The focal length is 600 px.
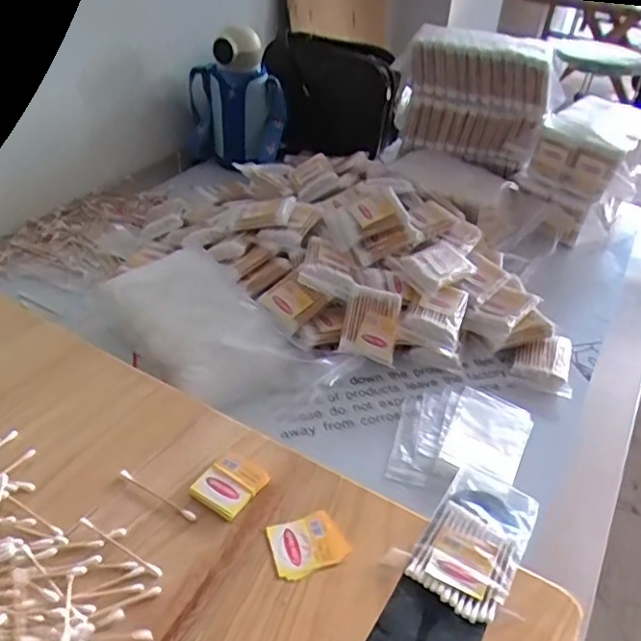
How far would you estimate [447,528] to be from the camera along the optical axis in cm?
43.7

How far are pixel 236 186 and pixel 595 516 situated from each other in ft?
2.08

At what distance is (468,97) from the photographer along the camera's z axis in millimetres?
926

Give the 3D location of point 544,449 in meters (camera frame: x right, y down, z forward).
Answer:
(0.217, 0.125, 0.581)

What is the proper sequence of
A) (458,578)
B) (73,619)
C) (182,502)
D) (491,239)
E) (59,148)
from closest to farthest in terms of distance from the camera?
(73,619)
(458,578)
(182,502)
(491,239)
(59,148)

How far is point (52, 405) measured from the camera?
1.771 ft

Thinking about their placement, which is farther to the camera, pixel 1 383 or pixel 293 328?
pixel 293 328

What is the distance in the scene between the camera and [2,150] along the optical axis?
3.019ft

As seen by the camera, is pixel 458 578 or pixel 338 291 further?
pixel 338 291

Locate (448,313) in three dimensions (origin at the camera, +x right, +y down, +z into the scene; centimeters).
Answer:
(14.0, -0.8, 65.2)

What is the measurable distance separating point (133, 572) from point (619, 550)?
0.90 m

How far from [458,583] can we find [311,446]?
20.6cm

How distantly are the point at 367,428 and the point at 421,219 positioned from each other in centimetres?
28.9

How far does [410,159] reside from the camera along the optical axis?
0.98 meters

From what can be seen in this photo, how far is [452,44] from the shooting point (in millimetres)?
925

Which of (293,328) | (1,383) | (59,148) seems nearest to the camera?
(1,383)

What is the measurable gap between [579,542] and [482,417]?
0.14 m

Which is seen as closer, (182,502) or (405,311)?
(182,502)

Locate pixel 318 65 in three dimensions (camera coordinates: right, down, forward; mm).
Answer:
(-4, -440, 1037)

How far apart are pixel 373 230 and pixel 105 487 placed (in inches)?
15.95

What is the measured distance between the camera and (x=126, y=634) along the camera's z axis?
363 mm

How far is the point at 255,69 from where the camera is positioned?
94.5 cm

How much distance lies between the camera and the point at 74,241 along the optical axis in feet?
2.62
